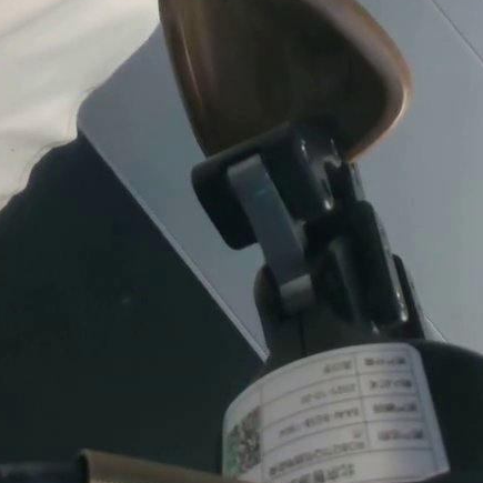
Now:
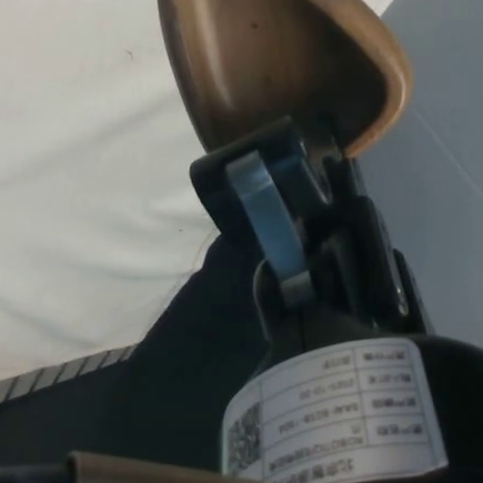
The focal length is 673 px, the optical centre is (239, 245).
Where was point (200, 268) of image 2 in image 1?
[23, 188]
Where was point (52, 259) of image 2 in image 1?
out of view
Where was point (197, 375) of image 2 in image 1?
[7, 299]
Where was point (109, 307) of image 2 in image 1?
out of view
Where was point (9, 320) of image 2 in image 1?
out of view
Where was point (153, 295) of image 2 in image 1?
out of view
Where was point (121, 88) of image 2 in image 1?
out of view
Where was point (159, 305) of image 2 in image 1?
out of view
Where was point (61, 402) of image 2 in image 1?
out of view
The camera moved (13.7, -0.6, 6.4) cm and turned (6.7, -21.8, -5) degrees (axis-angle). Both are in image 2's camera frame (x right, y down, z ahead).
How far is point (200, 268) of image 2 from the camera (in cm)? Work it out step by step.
In image 1: (23, 188)
Lens distortion: small
Without the rotation = (23, 188) rotated by (-6.7, 21.8, 5) degrees = (288, 262)
Disparity in x = 288 - 200 = 88 px
Pixels from centre = 288 - 239 = 49 px
Depth = (focal length * move right - pixels from centre * move ahead) / disparity = (673 * 13.7 - 49 * 6.4) / 88 = (9220.1 - 313.6) / 88 = 8906.5 / 88 = 101.2 cm
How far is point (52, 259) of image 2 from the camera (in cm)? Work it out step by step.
In image 1: out of view, so can't triangulate
Estimated depth ≈ 74.8 cm
